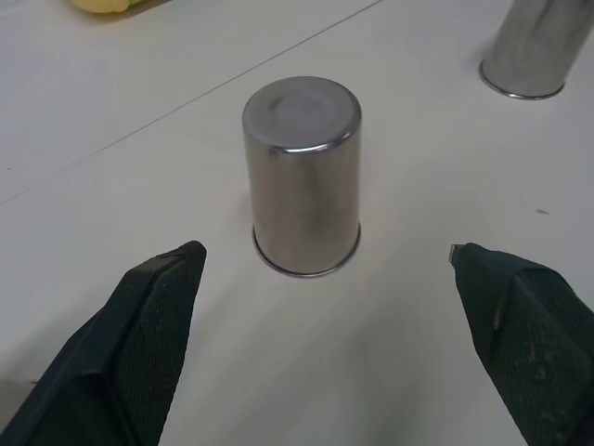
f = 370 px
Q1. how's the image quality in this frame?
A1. It's a bit soft and grainy, but the main shapes are easy to make out.

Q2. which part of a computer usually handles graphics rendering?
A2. the GPU

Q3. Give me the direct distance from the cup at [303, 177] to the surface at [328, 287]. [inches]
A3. approximately 2.7 inches

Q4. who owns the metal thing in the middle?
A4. Can't tell who owns it from a photo.

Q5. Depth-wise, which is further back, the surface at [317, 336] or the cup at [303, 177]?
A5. the surface at [317, 336]

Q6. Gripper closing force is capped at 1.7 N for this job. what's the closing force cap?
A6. 1.7 N

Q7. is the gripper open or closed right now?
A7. open

